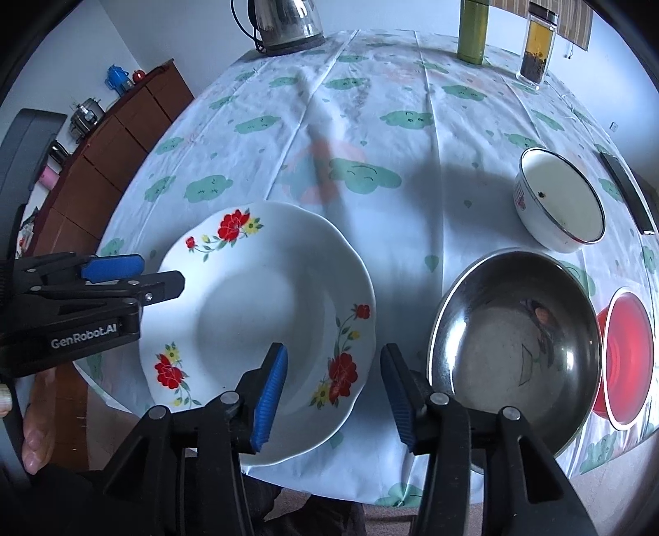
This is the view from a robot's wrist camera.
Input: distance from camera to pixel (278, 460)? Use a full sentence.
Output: Along the camera's viewing axis, pixel (278, 460) is 11.1 centimetres out.
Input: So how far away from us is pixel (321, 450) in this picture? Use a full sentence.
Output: Pixel (321, 450) lies at roughly 14.8 centimetres from the camera.
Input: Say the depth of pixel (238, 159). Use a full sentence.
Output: In camera coordinates, pixel (238, 159) has a depth of 26.7 centimetres.
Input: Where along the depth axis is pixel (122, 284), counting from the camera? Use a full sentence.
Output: Pixel (122, 284) appears at a camera distance of 10.0 centimetres.
